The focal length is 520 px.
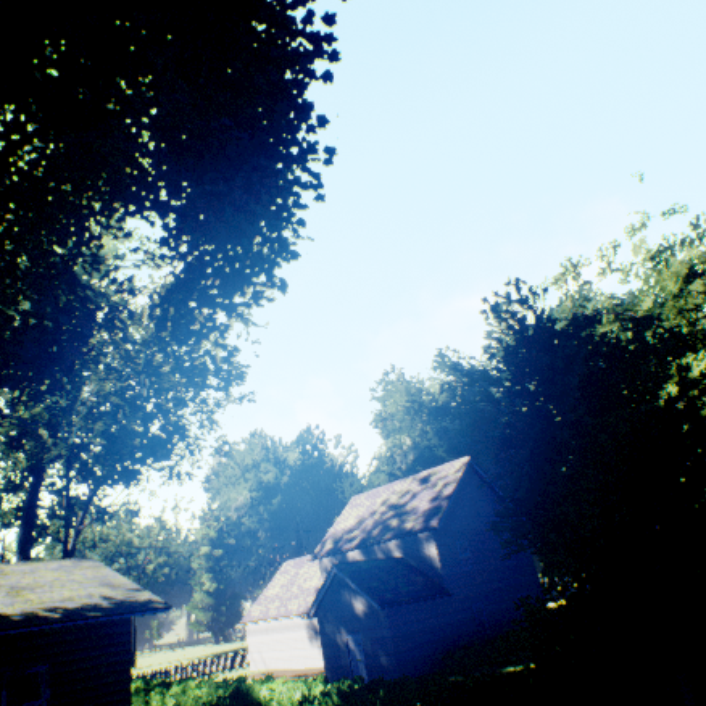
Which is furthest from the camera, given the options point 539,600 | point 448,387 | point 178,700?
point 448,387

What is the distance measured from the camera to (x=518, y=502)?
32.0 ft

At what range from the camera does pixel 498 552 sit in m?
33.3

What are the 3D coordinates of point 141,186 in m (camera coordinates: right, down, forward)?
(-5.53, -4.33, 13.32)

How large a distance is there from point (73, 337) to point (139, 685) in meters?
16.2

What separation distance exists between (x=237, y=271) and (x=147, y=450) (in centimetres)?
1641

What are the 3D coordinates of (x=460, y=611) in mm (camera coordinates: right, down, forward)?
(5902, 14337, 28282)

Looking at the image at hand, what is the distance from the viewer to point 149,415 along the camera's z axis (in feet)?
94.7

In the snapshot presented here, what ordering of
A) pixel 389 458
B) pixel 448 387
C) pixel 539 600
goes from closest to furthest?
pixel 539 600 < pixel 389 458 < pixel 448 387

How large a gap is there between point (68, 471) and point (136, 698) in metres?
12.3

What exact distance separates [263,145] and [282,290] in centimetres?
356

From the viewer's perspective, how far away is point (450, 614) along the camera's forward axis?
90.7 ft

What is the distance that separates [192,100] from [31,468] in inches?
853

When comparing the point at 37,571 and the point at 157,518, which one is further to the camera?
the point at 157,518

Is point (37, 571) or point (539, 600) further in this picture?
point (37, 571)

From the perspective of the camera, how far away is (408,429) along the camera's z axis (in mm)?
68896

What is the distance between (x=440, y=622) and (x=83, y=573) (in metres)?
18.7

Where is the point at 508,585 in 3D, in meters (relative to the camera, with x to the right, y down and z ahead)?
(9.71, 14.66, 32.39)

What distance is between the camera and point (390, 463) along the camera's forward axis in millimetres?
67806

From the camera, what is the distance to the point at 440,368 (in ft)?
250

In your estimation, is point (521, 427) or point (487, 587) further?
point (487, 587)

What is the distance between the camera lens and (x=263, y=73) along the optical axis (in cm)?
1159

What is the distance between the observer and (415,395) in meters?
71.2
